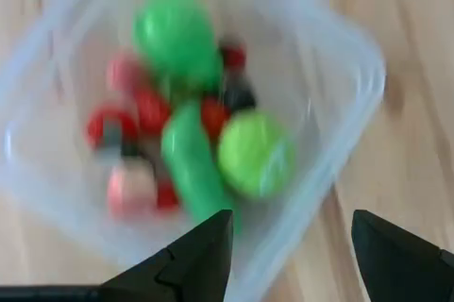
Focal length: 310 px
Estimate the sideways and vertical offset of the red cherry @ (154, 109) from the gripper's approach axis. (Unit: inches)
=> left by 3.4 inches and up by 1.0 inches
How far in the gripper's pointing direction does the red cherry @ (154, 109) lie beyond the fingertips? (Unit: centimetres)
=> roughly 10.5 centimetres
